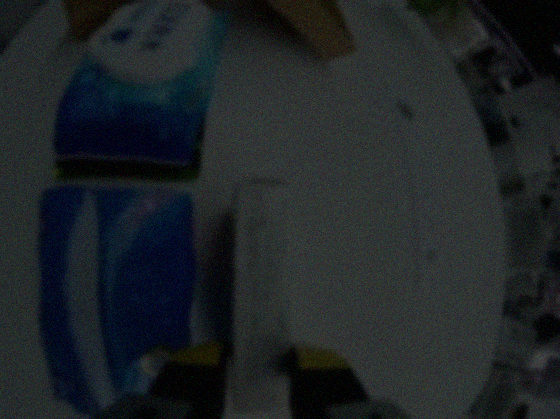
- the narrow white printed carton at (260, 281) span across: 25 mm
